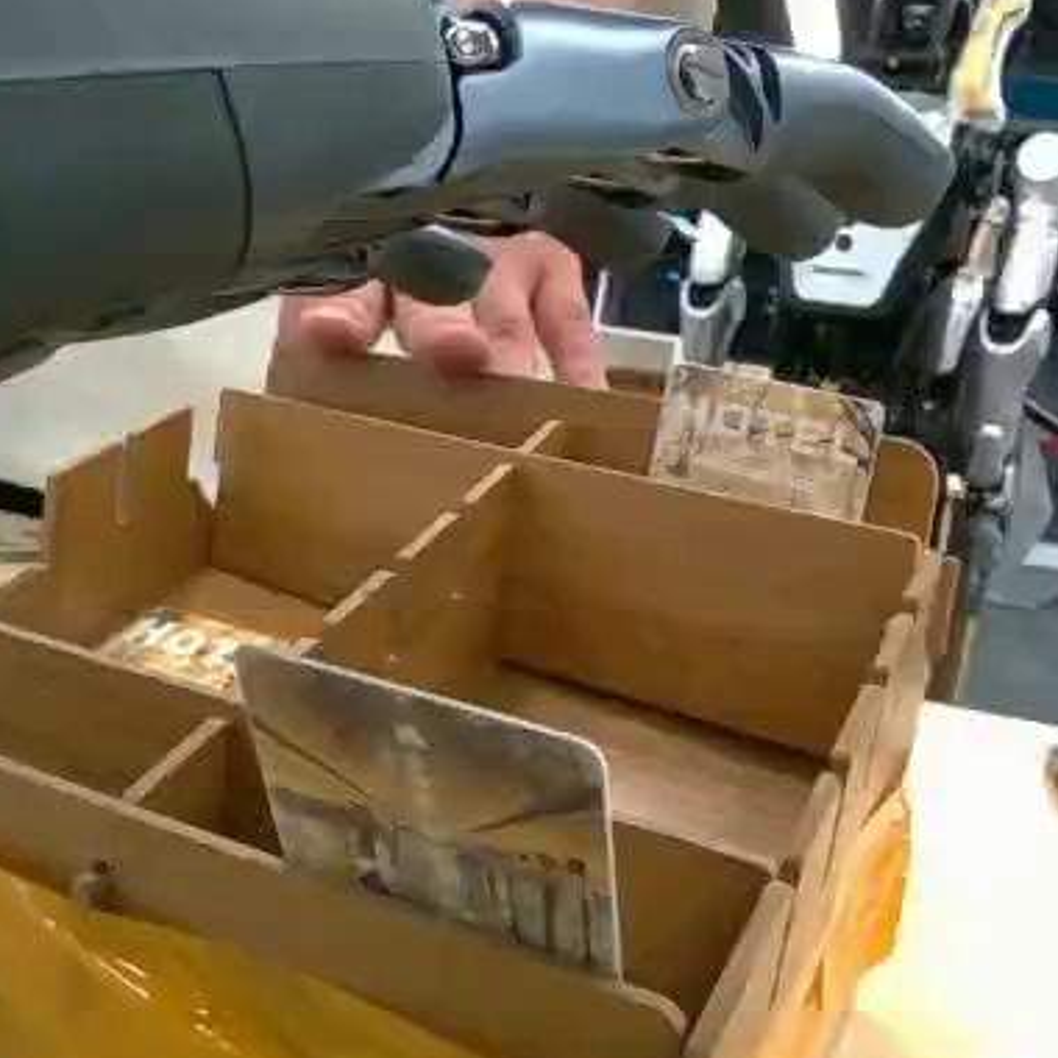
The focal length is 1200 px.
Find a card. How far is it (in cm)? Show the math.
Location: (764, 438)
Opposite edges: (662, 417), (871, 463)
Apparent span = sqrt((871 - 662)^2 + (463 - 417)^2) = 214 px
True span: about 5.4 cm
Depth = focal length * true span / apparent span = 1200 * 5.4 / 214 = 30.3 cm
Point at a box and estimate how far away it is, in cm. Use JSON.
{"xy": [697, 625], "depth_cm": 28.3}
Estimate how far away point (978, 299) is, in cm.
194.3
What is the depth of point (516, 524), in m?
0.294
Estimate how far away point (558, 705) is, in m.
0.288
